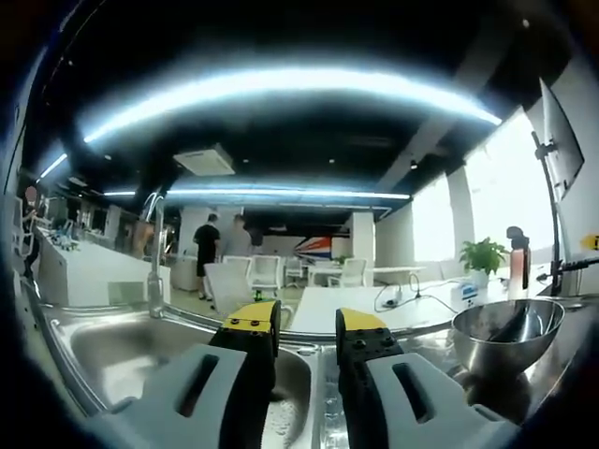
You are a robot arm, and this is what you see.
Find the depth of pixel (391, 131). Report lengths in centimetres. Round it. Write numbers in words. -> two hundred seventy-five centimetres
Along the viewing direction, how far away is pixel (246, 300) (centimetres)? Round it. Write numbers in words. -> one hundred twenty-seven centimetres
Which is more close to camera, pixel (305, 88) or pixel (211, 214)? -> pixel (305, 88)
Does pixel (228, 150) or pixel (139, 197) sit farther from the camera? -> pixel (139, 197)
Range to pixel (198, 255) (centimetres)? Round it. Write numbers in words. -> three hundred twenty-five centimetres
If you measured straight from pixel (228, 150) to pixel (139, 197) with a ruler, what would you get (centimetres)? Round it. Write numbers in words. -> three hundred sixteen centimetres
